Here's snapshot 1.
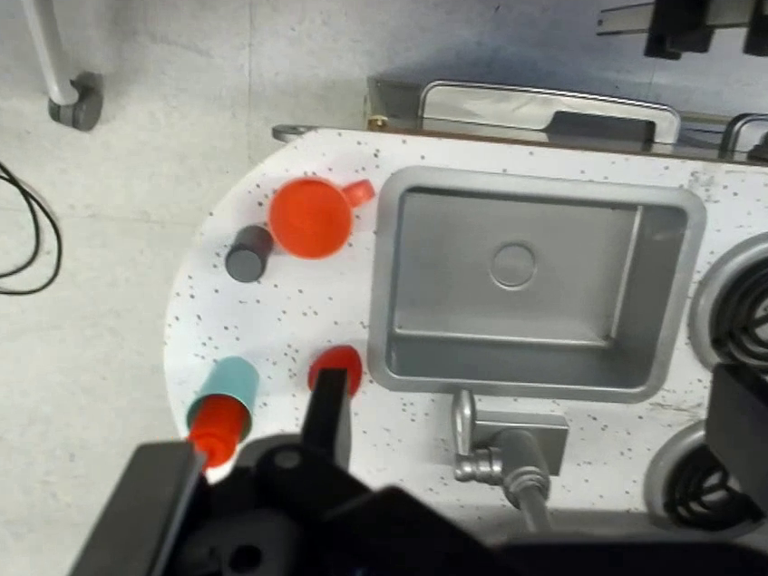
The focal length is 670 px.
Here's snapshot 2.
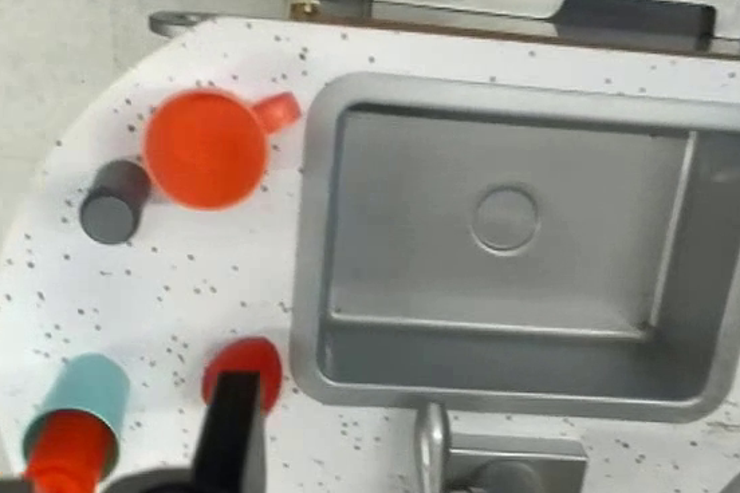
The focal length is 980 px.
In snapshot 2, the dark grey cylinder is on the left.
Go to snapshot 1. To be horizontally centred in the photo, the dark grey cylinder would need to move right.
